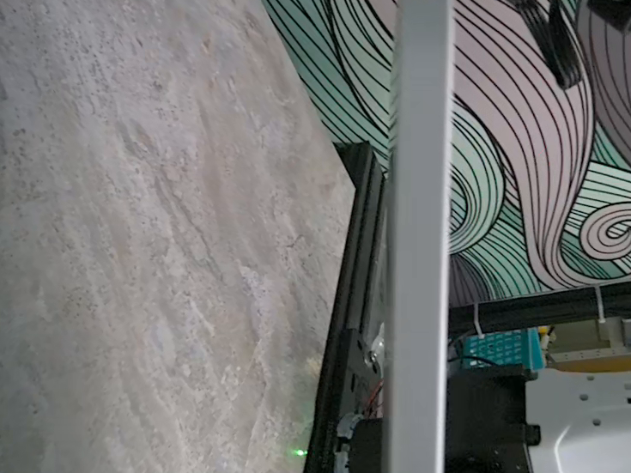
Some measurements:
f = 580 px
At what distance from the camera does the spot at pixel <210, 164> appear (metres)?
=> 0.357
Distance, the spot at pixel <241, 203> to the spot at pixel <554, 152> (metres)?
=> 0.371
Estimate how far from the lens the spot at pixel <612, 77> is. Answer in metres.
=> 0.517
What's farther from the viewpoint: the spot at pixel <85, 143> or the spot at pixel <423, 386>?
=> spot at pixel <85, 143>
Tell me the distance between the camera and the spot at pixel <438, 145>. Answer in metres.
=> 0.073
